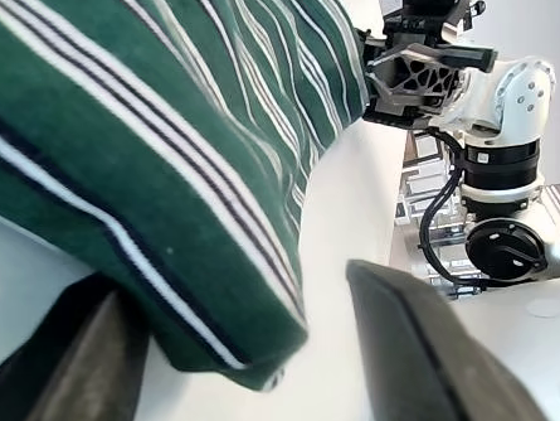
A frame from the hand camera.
(1) Verify: pixel [50, 9] has smaller depth from the camera than pixel [466, 114]. Write 1 for yes and 0 for no.
Solution: 1
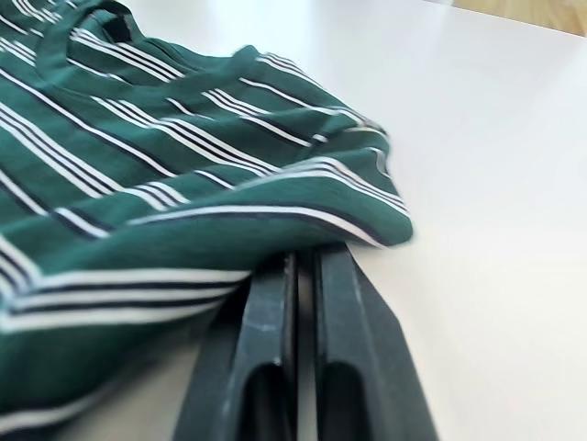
(2) Verify: pixel [64, 80] has smaller depth from the camera than pixel [45, 352]. Write 1 for yes and 0 for no.
Solution: 0
